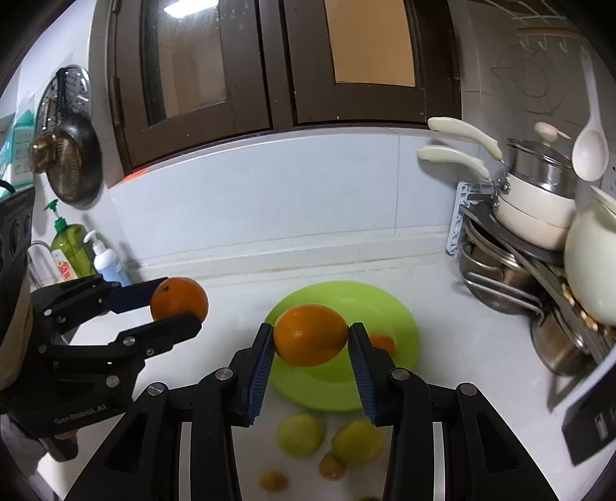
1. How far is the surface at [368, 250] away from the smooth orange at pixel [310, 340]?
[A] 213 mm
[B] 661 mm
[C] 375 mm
[C] 375 mm
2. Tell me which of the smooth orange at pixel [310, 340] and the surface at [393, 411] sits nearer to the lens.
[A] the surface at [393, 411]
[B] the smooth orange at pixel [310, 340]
[A] the surface at [393, 411]
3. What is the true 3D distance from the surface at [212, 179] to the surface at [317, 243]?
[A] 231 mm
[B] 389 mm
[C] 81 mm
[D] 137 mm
[A] 231 mm
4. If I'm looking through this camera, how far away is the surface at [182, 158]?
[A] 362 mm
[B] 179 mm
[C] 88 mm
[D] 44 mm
[A] 362 mm
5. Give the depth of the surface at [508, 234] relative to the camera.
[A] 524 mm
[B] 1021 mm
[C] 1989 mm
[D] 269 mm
[D] 269 mm
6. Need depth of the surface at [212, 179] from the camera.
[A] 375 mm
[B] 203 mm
[A] 375 mm
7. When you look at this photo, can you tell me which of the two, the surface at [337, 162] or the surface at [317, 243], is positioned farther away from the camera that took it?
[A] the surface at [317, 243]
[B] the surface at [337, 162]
[A] the surface at [317, 243]
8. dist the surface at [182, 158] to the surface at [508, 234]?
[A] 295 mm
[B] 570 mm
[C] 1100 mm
[B] 570 mm
